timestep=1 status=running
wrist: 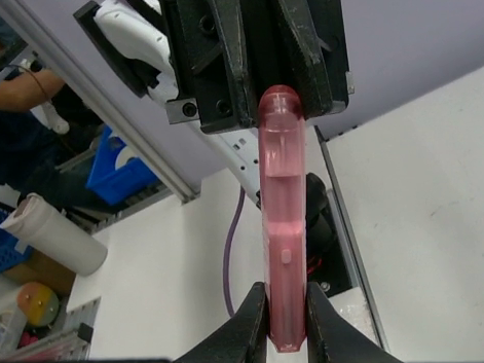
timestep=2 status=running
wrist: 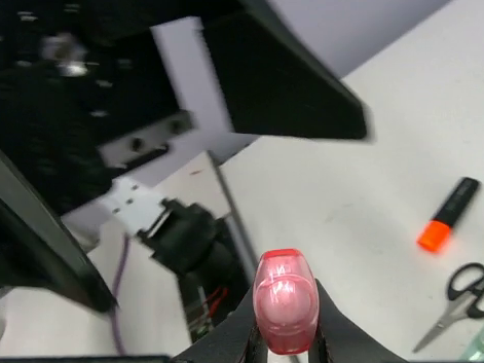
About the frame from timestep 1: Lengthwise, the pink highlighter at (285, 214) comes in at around 3.1 inches.
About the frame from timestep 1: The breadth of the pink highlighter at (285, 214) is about 0.5 inches.
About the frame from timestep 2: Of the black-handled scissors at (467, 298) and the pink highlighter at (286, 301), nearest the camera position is the pink highlighter.
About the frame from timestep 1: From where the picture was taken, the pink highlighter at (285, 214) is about 4.4 inches away.
